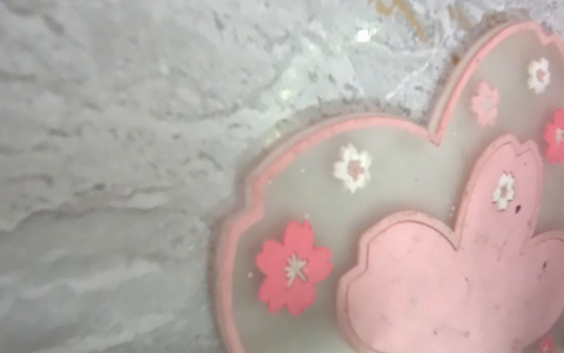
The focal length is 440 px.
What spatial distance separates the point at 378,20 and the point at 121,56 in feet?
0.17

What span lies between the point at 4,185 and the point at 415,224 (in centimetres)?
8.1

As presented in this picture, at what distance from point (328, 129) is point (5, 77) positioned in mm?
53

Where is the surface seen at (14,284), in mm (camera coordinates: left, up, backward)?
(39, -15, -74)

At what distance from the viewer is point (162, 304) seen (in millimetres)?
85

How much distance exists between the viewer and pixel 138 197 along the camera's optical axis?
79 millimetres

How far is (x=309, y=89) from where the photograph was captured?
8.9 centimetres

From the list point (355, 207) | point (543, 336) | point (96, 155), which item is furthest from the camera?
point (543, 336)

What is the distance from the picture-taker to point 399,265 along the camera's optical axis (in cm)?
10.6

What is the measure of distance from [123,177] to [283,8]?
0.04m

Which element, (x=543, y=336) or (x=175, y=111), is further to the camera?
(x=543, y=336)

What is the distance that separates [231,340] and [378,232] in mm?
39

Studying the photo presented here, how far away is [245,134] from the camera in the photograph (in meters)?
0.09

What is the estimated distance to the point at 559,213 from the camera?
134 mm

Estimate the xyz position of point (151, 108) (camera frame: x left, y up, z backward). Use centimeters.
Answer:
(2.0, 1.0, -7.7)

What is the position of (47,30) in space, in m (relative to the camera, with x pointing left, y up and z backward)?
(0.032, 0.019, -0.069)

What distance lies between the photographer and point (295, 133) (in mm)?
89

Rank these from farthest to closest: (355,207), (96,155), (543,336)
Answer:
(543,336) → (355,207) → (96,155)

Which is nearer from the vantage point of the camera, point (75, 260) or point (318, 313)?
point (75, 260)

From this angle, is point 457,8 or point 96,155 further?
point 457,8

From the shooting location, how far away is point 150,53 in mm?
76

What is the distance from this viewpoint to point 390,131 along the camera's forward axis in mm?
98

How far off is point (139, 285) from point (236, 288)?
18 millimetres
